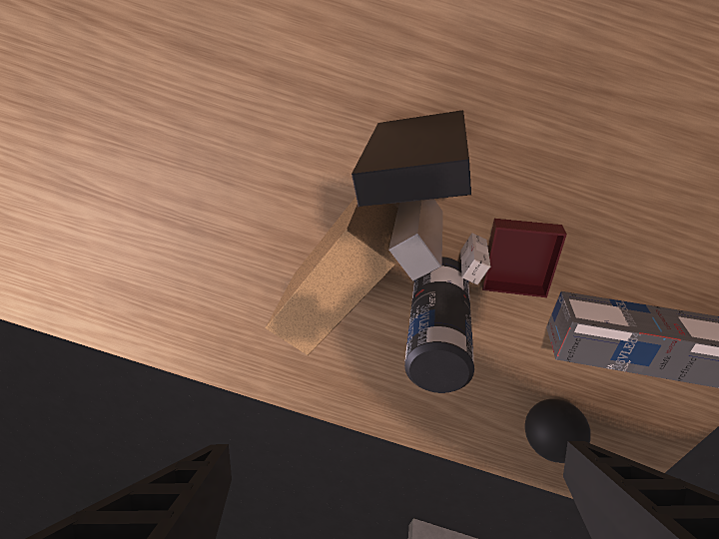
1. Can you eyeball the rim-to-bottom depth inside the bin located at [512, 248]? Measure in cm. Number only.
1.7
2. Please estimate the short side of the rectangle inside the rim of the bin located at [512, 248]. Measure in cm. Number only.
5.6
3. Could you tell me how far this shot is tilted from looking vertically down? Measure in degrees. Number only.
34
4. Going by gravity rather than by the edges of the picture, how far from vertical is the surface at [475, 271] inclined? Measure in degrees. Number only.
90
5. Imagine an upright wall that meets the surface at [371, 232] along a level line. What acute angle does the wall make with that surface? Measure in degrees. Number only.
0
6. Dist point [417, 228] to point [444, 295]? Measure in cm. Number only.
7.9
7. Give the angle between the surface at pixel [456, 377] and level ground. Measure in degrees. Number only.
0
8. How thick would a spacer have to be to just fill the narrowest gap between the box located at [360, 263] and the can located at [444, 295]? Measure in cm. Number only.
4.5
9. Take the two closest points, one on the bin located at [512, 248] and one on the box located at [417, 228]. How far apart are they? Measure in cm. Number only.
4.7
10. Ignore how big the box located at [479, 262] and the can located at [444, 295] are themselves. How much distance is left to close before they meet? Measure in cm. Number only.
1.0
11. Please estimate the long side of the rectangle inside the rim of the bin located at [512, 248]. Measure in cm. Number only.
6.5
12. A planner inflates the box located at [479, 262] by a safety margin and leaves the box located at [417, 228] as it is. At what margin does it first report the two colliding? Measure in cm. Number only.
3.5
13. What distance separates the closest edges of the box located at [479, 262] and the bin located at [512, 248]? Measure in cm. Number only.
0.3
